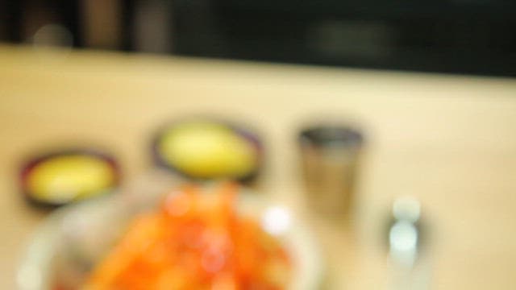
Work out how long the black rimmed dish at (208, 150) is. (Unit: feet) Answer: 0.4
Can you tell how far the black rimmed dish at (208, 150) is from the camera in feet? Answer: 4.4
